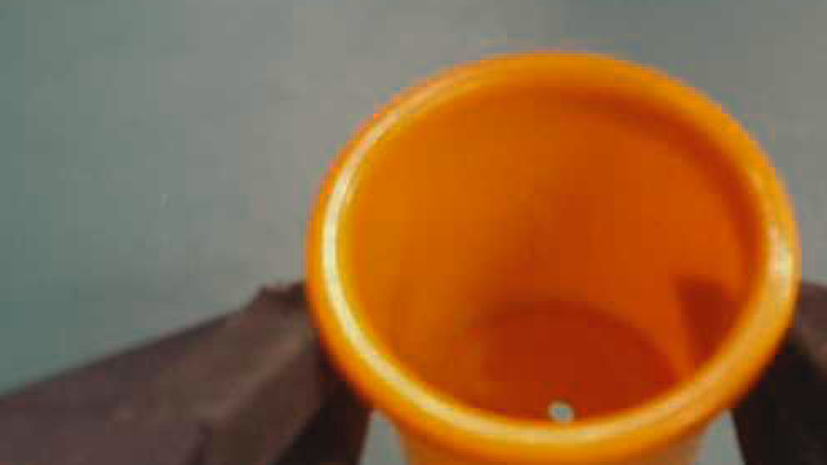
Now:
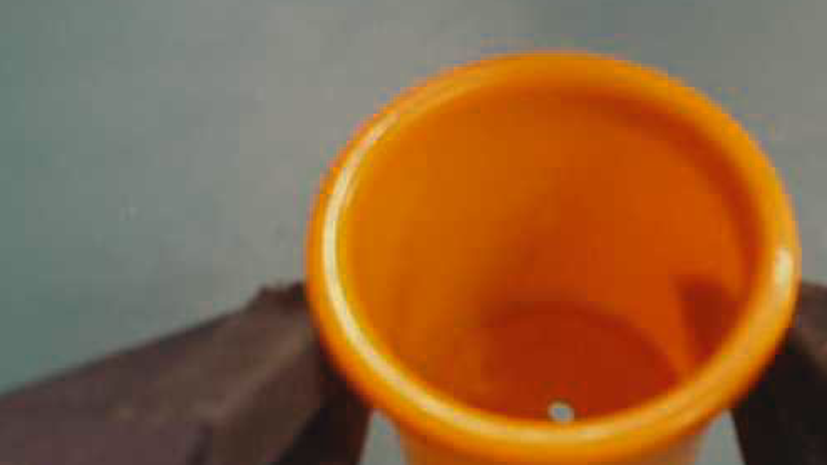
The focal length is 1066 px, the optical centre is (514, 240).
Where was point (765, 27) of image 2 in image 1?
[783, 22]
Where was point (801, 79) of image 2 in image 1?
[818, 74]
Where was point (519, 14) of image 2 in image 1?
[539, 6]
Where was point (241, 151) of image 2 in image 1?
[265, 139]
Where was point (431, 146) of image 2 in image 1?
moved
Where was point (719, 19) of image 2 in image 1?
[737, 14]
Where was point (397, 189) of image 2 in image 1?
moved
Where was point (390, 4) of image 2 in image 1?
out of view
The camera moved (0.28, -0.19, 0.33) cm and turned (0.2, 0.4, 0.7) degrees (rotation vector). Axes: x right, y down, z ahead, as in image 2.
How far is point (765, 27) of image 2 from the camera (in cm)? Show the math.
Same point in image 1: (783, 22)
Lens distortion: small
With the camera's turn undone = (783, 22) rotated by (-0.2, -0.4, -0.7) degrees = (772, 23)
Parallax in x = 772 − 765 = 7 px, too small to triangulate
Depth by eye ≈ 31.4 cm
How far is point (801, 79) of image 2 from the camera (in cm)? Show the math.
Same point in image 1: (818, 74)
Lens distortion: small
With the camera's turn undone = (818, 74) rotated by (-0.2, -0.4, -0.7) degrees = (808, 74)
Parallax in x = 808 − 801 = 7 px, too small to triangulate
Depth by eye ≈ 30.3 cm
